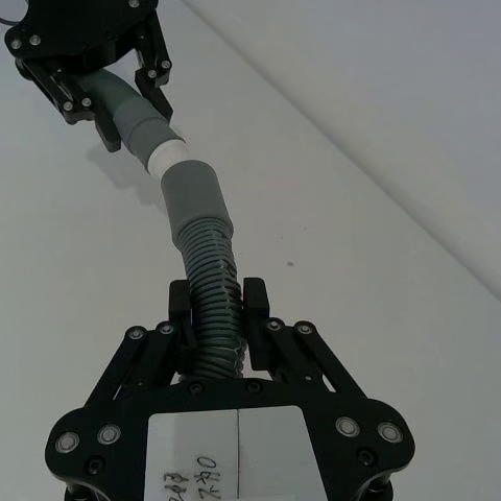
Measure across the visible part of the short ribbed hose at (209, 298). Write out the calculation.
Actual size ≈ 1.9 cm
Opposite edges: (193, 300), (240, 295)
Size in pixels = √((240 - 193)² + (300 - 295)²) = 47 px
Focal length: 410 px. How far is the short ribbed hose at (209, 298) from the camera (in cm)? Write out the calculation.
Distance = focal length × actual size / size in pixels = 410 × 1.9 / 47 = 16.6 cm
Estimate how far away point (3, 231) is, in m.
0.301
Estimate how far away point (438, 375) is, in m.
0.267
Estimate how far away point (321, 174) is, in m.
0.379
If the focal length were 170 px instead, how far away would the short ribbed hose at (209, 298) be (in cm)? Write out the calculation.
Distance = focal length × actual size / size in pixels = 170 × 1.9 / 47 = 6.9 cm
